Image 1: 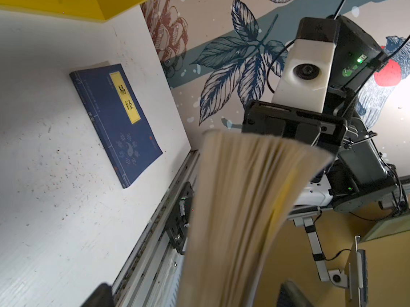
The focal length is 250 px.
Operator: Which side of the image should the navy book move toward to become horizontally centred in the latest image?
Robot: right
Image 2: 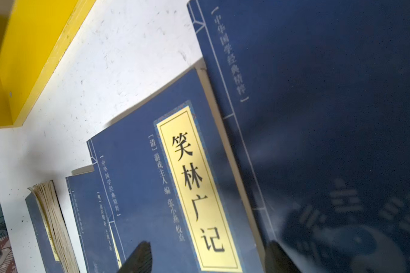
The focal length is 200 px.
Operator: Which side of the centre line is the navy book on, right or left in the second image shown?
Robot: right
